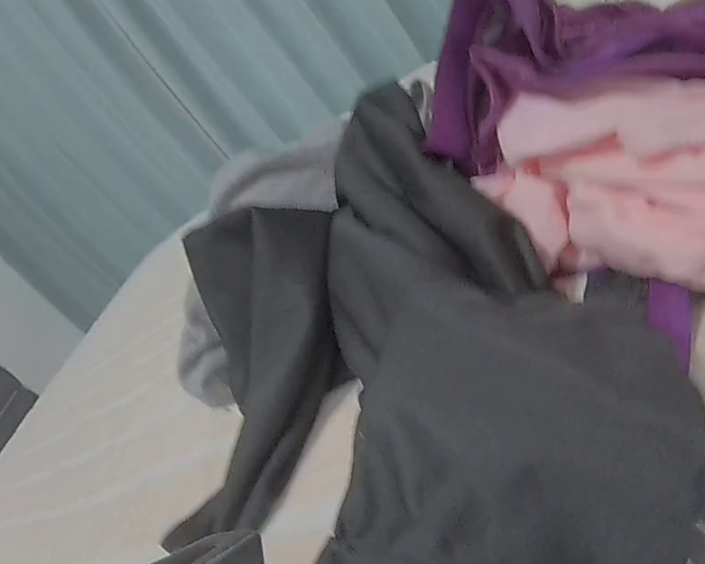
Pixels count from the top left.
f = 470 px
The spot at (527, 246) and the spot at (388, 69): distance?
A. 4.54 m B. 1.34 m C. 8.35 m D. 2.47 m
B.
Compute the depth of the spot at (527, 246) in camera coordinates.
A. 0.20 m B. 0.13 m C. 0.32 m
A.
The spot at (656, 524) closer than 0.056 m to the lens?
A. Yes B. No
B.
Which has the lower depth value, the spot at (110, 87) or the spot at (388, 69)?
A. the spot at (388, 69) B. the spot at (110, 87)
A.
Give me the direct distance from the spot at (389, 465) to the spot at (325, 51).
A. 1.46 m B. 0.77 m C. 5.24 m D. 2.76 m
A.
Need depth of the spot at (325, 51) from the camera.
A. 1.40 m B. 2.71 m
A.
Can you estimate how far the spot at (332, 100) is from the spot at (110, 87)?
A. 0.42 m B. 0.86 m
B.
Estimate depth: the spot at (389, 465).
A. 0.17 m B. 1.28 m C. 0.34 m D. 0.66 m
A.
